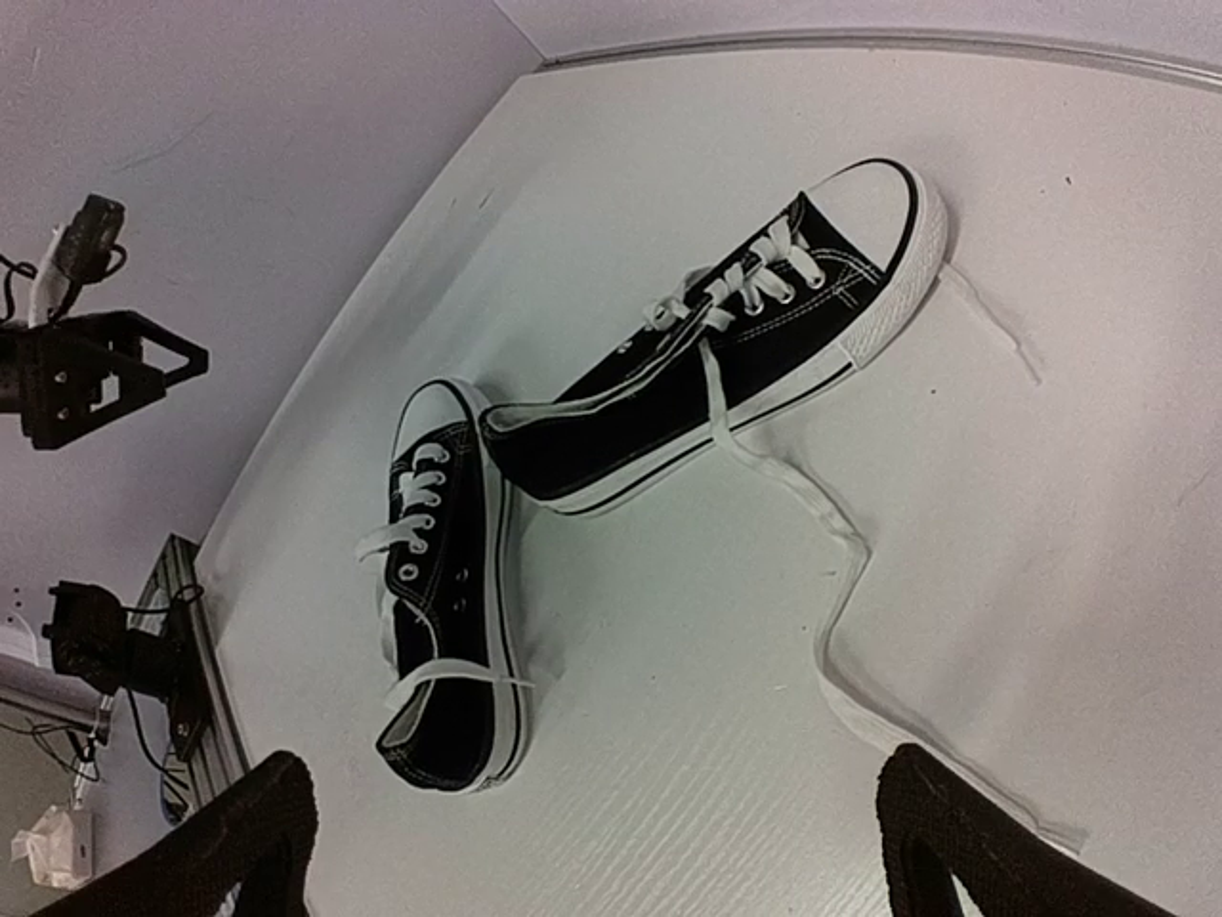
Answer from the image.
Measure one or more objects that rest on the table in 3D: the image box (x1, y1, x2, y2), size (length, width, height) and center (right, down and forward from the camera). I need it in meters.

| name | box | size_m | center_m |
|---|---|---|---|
| black canvas sneaker | [481, 159, 947, 514] | [0.240, 0.075, 0.060] | [0.052, -0.053, 0.300] |

